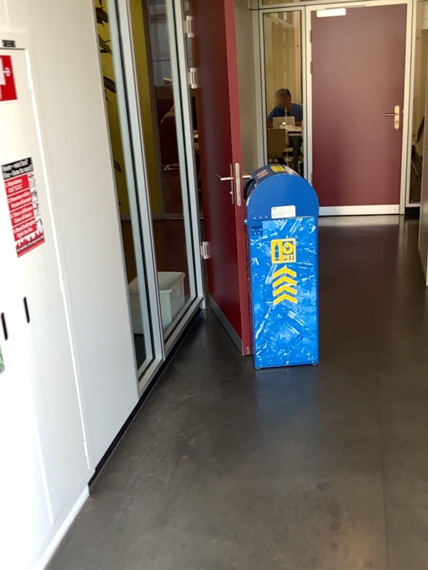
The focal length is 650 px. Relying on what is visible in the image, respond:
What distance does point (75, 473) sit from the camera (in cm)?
252

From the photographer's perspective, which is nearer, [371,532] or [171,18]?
[371,532]

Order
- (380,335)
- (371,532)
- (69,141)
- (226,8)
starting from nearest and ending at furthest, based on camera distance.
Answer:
1. (371,532)
2. (69,141)
3. (226,8)
4. (380,335)

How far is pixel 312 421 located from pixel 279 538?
84cm

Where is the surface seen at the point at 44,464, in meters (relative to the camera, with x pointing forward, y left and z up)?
(2.24, 0.58, -0.62)

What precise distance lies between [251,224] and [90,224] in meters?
1.04

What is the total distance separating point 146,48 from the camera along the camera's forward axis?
13.4 feet

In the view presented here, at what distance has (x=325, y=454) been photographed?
9.12 feet

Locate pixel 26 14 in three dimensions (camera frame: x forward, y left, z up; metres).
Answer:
(2.12, 0.60, 0.86)

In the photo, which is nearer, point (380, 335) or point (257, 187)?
point (257, 187)

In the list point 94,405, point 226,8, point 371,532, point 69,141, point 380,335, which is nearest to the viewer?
point 371,532

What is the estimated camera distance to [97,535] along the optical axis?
7.79ft

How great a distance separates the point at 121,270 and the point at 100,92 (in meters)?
0.80

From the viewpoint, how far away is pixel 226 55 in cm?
336

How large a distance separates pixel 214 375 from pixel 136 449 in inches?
31.8

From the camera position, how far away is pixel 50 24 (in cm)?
231

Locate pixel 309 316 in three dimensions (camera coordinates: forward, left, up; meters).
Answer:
(3.58, -0.53, -0.17)

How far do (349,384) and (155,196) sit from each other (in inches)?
70.0

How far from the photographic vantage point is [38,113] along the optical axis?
7.19ft

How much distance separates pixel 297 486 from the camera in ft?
8.49

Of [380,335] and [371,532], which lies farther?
[380,335]

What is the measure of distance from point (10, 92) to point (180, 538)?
1609 mm

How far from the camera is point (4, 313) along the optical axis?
1954 mm
